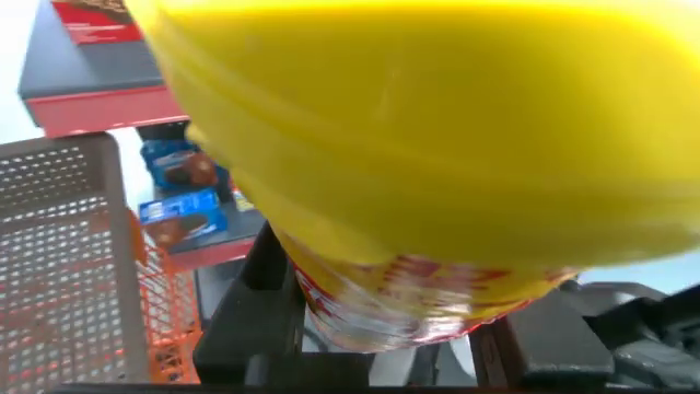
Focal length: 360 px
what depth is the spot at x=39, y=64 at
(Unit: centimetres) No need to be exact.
Maybe 38 centimetres.
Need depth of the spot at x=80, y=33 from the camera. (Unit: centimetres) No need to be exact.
About 40 centimetres.
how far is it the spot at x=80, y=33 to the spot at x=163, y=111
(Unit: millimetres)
About 121 millimetres.
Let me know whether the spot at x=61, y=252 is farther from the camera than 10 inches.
yep
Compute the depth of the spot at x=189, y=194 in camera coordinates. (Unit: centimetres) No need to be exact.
Looks like 70 centimetres.
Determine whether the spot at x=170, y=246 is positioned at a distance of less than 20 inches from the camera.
nope
